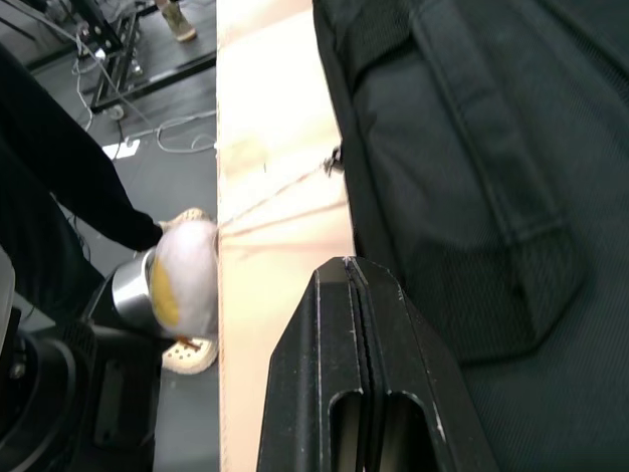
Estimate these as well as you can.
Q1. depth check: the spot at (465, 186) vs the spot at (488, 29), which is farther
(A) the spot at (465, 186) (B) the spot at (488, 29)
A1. B

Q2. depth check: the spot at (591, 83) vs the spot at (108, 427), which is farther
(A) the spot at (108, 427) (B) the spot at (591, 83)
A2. A

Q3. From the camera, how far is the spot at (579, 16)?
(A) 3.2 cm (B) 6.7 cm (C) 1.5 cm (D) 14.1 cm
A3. D

